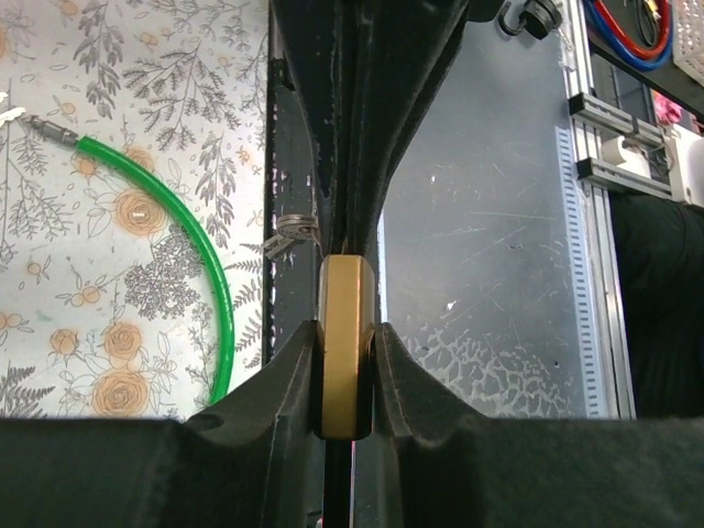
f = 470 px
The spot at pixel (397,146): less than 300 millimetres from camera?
yes
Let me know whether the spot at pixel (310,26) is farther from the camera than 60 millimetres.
yes
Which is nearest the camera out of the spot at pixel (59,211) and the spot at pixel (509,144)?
spot at pixel (59,211)
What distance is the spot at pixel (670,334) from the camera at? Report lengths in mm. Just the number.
823
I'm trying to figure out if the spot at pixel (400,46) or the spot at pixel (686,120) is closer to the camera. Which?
spot at pixel (400,46)
